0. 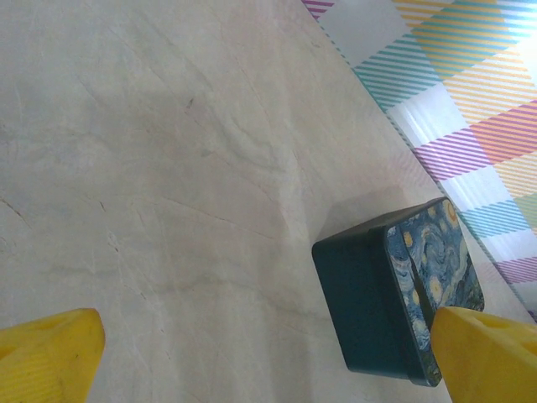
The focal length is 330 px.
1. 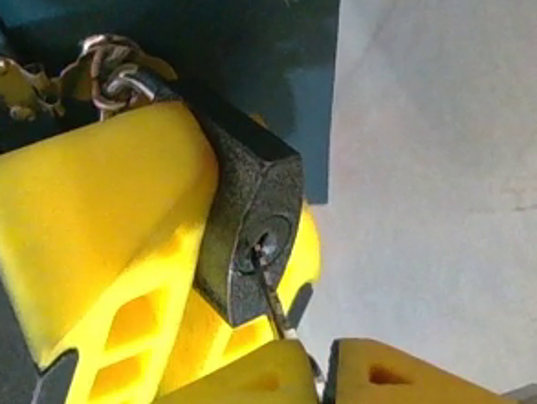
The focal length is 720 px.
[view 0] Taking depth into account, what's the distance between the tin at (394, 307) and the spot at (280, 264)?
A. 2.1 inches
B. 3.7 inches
B. 3.7 inches
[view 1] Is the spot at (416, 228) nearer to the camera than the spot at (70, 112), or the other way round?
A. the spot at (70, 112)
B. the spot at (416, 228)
A. the spot at (70, 112)
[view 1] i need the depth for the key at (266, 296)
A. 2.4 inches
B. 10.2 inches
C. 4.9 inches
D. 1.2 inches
C. 4.9 inches
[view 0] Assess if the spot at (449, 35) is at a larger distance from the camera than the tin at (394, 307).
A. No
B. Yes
B. Yes
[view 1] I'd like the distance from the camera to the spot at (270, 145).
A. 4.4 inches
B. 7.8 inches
A. 4.4 inches
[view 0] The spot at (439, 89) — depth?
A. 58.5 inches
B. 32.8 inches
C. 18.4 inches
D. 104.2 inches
C. 18.4 inches
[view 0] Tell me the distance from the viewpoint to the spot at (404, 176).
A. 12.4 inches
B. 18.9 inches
B. 18.9 inches
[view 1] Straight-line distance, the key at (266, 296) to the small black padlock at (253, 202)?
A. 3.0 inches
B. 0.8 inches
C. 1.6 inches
B. 0.8 inches
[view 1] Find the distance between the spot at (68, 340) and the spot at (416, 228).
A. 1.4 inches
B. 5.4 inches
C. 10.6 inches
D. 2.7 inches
B. 5.4 inches
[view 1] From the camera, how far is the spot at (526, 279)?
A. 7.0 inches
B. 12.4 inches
A. 7.0 inches
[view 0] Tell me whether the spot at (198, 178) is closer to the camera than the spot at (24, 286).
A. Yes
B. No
B. No
